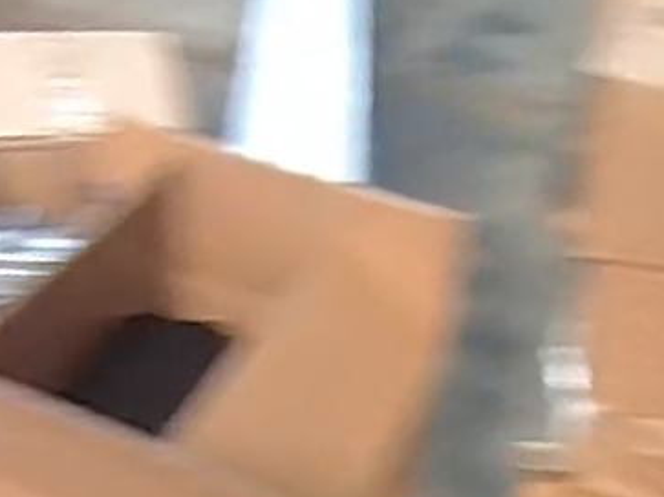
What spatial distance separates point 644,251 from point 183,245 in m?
0.364

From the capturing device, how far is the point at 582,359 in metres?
0.970

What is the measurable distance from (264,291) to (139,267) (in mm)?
108

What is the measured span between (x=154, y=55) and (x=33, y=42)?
15.2 cm

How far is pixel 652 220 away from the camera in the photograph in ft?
2.621

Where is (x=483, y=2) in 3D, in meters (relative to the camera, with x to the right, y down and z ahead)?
(0.283, -0.452, 2.262)

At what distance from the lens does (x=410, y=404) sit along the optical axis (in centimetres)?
90.9

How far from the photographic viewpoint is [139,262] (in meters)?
0.989

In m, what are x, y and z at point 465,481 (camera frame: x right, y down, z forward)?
(0.145, 0.252, 1.296)

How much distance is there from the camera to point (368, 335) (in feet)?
3.001

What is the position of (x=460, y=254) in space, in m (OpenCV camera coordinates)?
(0.097, 0.005, 0.911)

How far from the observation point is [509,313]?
1.438m

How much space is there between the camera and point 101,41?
160.0 centimetres

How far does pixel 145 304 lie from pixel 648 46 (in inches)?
17.39

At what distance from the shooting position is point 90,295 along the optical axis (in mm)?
985

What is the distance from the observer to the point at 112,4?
2.314m
